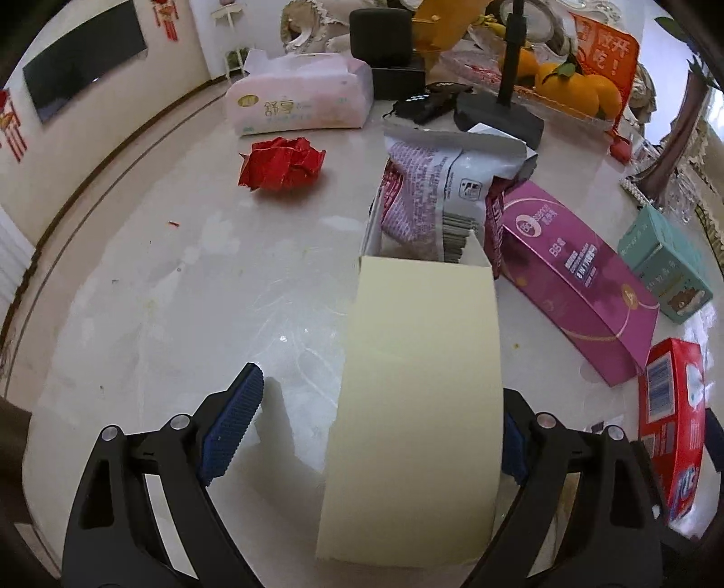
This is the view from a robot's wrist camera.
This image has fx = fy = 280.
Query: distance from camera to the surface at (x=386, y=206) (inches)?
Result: It's roughly 5.2 in from the lens.
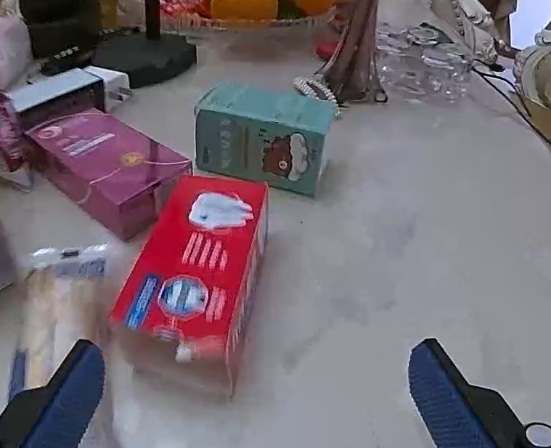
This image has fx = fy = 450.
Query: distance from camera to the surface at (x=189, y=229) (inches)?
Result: It's roughly 7.9 in from the lens.
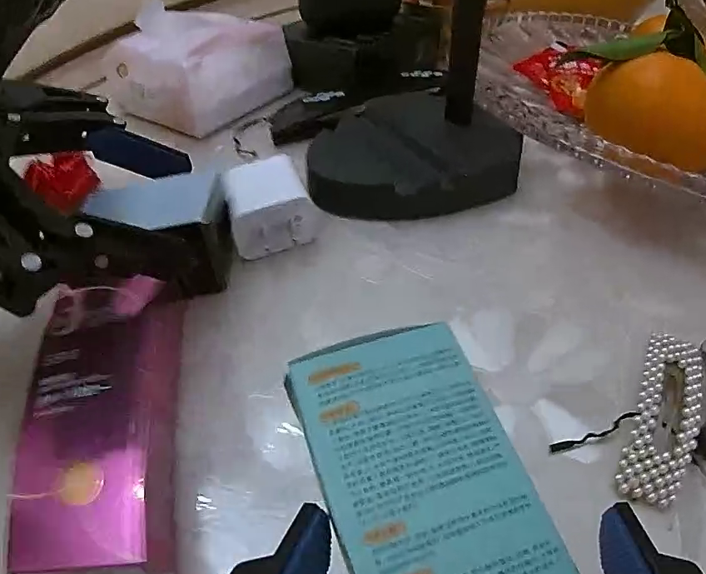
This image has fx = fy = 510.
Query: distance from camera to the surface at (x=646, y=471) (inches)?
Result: It's roughly 5.5 in from the lens.
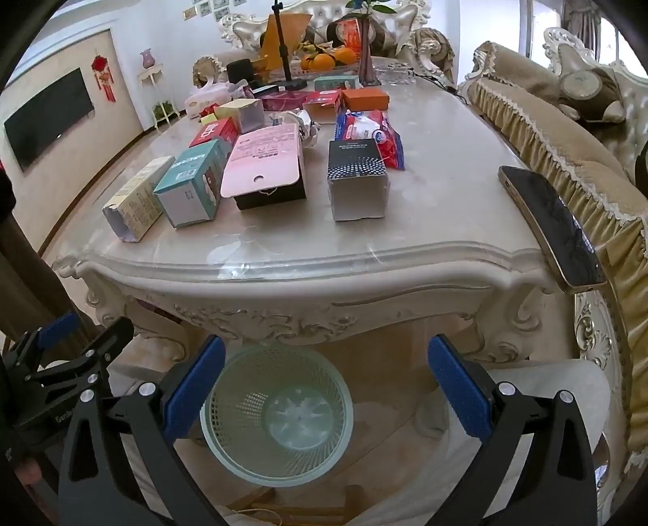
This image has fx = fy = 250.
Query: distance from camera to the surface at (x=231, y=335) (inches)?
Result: It's roughly 13.3 in from the lens.
